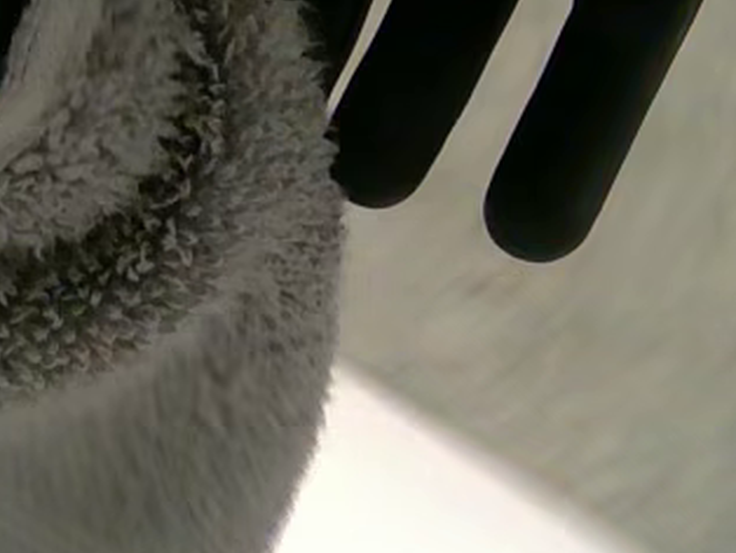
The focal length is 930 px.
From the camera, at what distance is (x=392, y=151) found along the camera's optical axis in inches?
5.52

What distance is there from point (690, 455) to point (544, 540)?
0.491 feet

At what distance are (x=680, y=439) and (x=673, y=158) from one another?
0.658 feet

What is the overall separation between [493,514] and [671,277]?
206mm

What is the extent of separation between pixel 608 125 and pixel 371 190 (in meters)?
0.035

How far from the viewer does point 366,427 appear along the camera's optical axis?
1.968 feet

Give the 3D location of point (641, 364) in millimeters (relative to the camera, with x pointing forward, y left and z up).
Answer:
(675, -188, -61)

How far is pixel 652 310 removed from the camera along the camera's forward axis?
2.182 ft

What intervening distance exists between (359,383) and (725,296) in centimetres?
25.5

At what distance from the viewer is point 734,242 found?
64.9 centimetres

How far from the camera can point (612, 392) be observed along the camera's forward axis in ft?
2.241

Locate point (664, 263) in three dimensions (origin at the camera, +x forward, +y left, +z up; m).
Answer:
(0.656, -0.199, 0.010)

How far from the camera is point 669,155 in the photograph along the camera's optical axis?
2.093ft

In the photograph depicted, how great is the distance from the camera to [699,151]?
0.635 meters

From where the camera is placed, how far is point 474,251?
666 millimetres

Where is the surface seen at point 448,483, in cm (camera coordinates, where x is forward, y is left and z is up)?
(59.5, -4.9, -12.9)

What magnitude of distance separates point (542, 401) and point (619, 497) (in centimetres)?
9.1

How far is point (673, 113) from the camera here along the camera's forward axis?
63.0 centimetres
